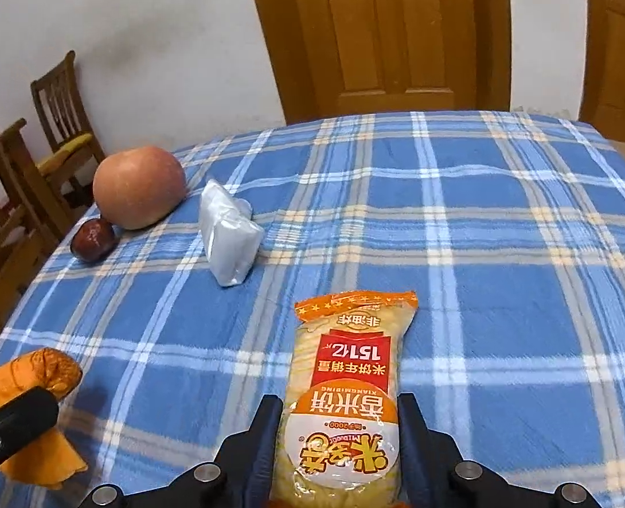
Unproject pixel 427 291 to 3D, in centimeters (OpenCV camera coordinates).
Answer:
(5.2, 1.6, 15.5)

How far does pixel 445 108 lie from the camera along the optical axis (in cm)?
152.4

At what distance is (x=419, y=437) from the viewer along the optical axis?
0.273ft

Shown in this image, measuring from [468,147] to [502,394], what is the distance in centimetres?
20.0

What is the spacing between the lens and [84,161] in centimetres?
144.5

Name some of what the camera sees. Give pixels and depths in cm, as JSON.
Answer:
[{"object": "rice cracker packet", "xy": [349, 379], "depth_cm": 10.2}]

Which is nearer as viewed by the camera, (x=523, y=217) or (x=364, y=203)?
(x=523, y=217)

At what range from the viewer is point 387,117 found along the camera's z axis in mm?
318

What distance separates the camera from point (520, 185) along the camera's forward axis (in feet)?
0.658

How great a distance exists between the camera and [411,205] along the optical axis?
205 millimetres

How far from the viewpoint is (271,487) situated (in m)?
0.083

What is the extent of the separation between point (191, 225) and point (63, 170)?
1547mm

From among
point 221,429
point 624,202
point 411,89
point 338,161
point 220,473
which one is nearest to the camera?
point 220,473

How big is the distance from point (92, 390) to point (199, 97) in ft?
5.196

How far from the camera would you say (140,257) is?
0.774ft

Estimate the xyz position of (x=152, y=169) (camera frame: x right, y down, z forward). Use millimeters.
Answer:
(-119, -66, 241)

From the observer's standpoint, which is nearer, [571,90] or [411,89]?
[571,90]

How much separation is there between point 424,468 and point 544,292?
0.365 feet
